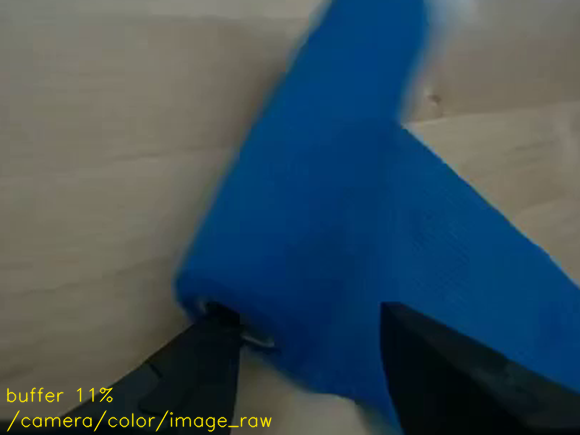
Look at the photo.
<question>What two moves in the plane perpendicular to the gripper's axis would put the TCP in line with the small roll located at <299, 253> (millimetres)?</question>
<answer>left 2 and up 13</answer>
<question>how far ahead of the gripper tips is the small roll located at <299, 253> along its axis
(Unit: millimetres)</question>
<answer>13</answer>
